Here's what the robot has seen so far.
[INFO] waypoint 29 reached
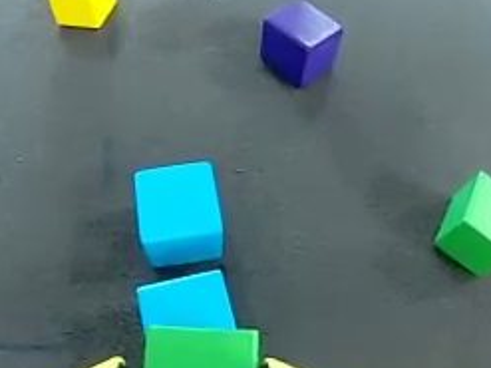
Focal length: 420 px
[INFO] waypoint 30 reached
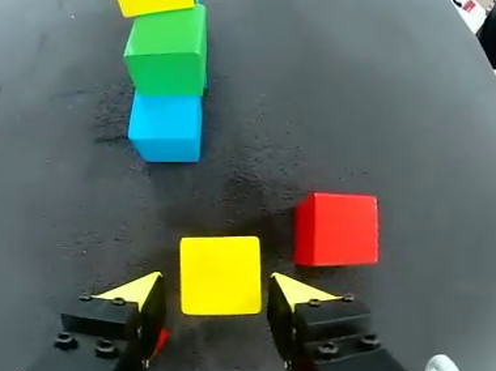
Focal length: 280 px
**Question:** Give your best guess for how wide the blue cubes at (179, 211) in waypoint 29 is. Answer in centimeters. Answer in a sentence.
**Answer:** Side to side, the width of the blue cubes at (179, 211) in waypoint 29 is about 3.0 cm.

